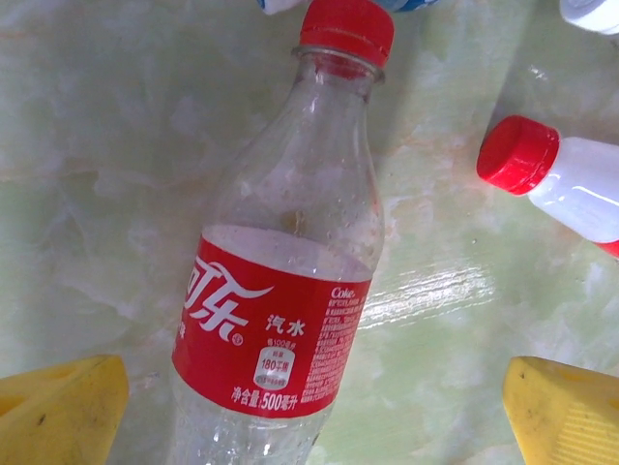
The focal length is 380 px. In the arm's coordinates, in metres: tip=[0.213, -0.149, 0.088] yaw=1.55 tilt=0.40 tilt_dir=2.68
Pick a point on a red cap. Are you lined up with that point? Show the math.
Red cap: pixel (518, 152)
Spot straight below the gripper: (302, 322)
Error right in the image ≈ 0.090 m
Error up in the image ≈ 0.053 m
Image right, in the arm's axes = (cos(yaw), sin(yaw)) = (cos(1.55), sin(1.55)) = (0.021, 1.000)
Image up, in the arm's axes = (-sin(yaw), cos(yaw)) = (-1.000, 0.021)
Move = error right × image right + error up × image up = 0.090 × (0.021, 1.000) + 0.053 × (-1.000, 0.021) = (-0.051, 0.091) m
Target = tip + move = (0.213, -0.149) + (-0.051, 0.091) = (0.162, -0.058) m
Length of the move = √((-0.051)² + 0.091²) = 0.104 m
Lined up (within 0.02 m)? 0.104 ≥ 0.02, so no
